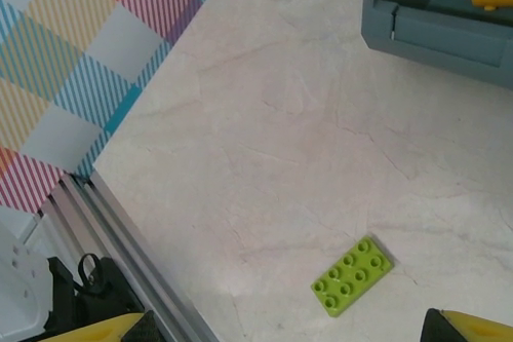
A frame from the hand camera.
**Question:** For the flat lime green lego at (352, 276) to be deleted by the crop, which half of the frame should be trimmed off, right or left?
**Answer:** right

**Question:** After mirroring the image left-to-right, on which side of the gripper, left or right, would the flat lime green lego at (352, 276) sit?
**Answer:** left

